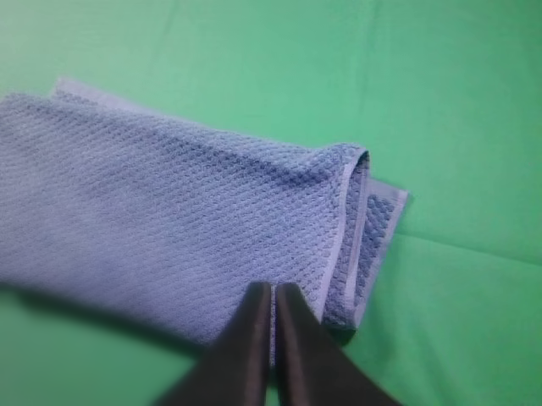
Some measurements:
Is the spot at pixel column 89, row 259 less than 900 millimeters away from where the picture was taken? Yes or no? yes
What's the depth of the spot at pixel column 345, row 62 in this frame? I'd estimate 564 millimeters.
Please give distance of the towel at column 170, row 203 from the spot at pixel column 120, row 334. 128 millimeters or so.
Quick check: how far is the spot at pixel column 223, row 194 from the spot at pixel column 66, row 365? Just about 208 millimeters.
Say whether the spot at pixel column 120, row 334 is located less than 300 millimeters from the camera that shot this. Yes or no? no
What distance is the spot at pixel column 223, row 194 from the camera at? It's 481 millimeters away.
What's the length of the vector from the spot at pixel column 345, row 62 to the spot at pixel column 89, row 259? Somewhere around 337 millimeters.
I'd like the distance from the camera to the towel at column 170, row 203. I'd say 486 millimeters.
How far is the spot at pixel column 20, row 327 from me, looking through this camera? Close to 481 millimeters.
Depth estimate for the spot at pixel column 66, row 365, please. 462 millimeters or so.
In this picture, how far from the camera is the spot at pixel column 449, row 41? Close to 553 millimeters.
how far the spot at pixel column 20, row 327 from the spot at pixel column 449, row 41 I get 518 millimeters.
